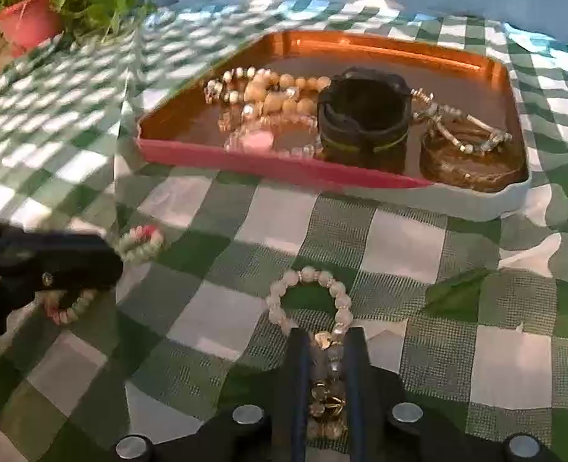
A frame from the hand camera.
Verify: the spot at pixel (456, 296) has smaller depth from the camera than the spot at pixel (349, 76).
yes
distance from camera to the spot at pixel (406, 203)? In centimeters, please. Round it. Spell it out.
eighteen centimetres
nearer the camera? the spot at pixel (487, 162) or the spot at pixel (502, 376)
the spot at pixel (502, 376)
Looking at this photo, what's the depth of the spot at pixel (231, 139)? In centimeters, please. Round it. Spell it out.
twenty-four centimetres
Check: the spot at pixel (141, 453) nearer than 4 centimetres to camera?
no
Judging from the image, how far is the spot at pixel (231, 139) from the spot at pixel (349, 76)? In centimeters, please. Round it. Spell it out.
nine centimetres
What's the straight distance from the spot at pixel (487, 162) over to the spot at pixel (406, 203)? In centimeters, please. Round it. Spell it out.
seven centimetres
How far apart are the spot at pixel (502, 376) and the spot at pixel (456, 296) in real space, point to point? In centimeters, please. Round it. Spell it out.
four centimetres
